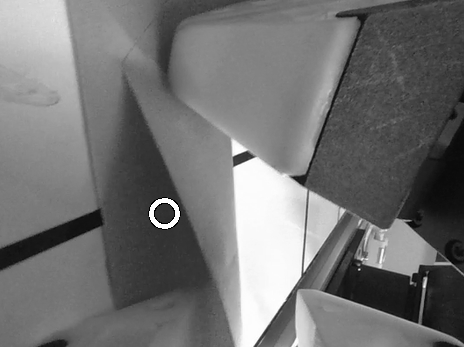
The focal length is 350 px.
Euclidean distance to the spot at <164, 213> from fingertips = 3.3 cm
